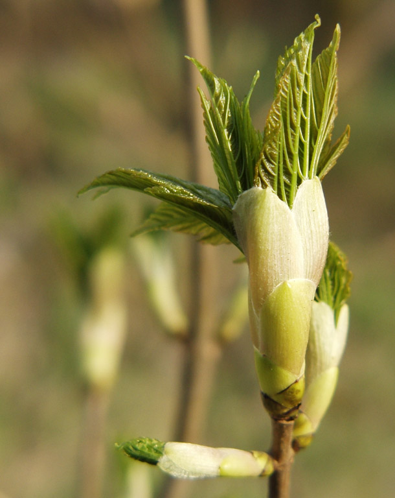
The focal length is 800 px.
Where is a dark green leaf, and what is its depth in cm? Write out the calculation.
Pixel: (175, 195)
Edge pixels: (105, 173), (230, 216)
Apparent size = sqrt((230 - 105)**2 + (216 - 173)**2) = 132 px
True size ~ 2.1 cm
Depth = focal length * true size / apparent size = 800 * 2.1 / 132 = 12.7 cm
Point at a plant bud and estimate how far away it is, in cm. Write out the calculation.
Pixel: (282, 278)
Edge pixels: (280, 403), (305, 181)
Apparent size = sqrt((305 - 280)**2 + (403 - 181)**2) = 223 px
True size ~ 3.4 cm
Depth = focal length * true size / apparent size = 800 * 3.4 / 223 = 12.2 cm
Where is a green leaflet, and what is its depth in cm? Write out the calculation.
Pixel: (301, 118)
Edge pixels: (288, 203), (318, 17)
Apparent size = sqrt((318 - 288)**2 + (203 - 17)**2) = 188 px
True size ~ 3.0 cm
Depth = focal length * true size / apparent size = 800 * 3.0 / 188 = 12.8 cm
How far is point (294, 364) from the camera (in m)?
0.12
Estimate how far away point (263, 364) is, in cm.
12.6
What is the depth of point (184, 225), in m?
0.14
